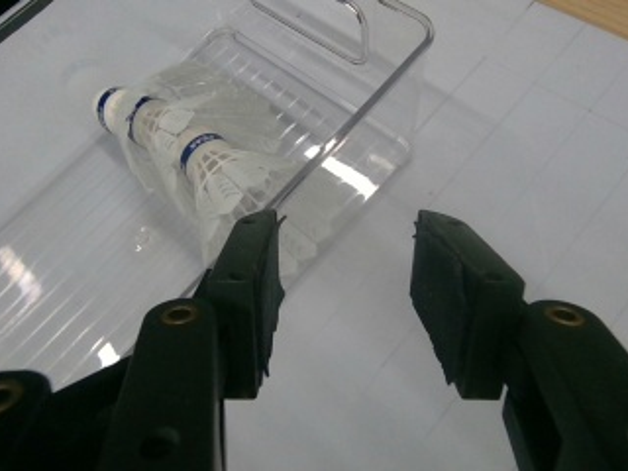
depth to the spot at pixel column 142, row 356: 0.062 m
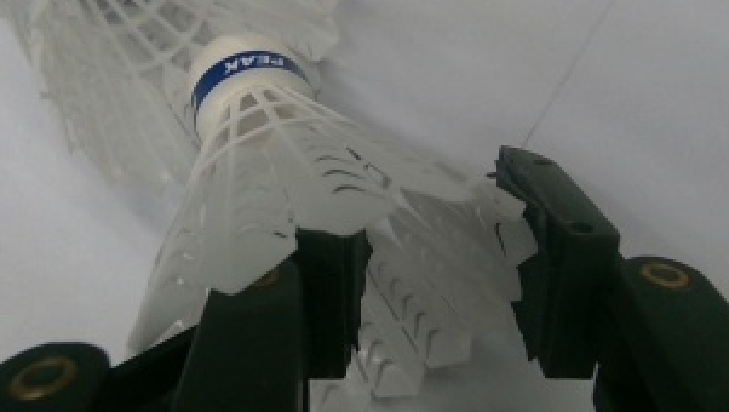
depth to the spot at pixel column 410, row 236: 0.089 m
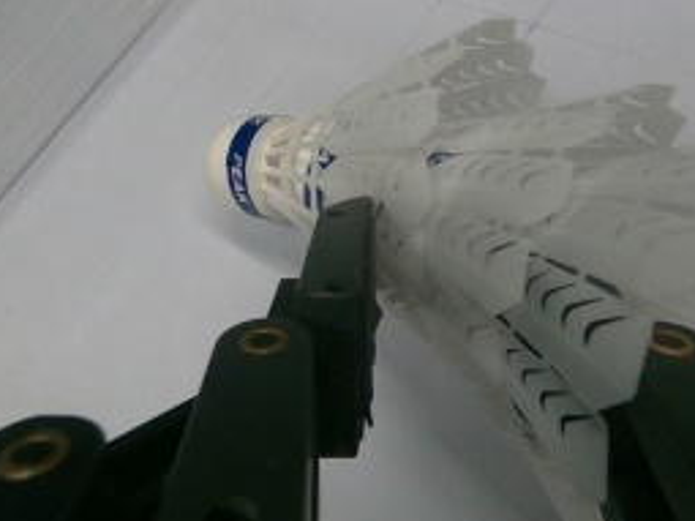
depth to the spot at pixel column 77, row 167: 0.188 m
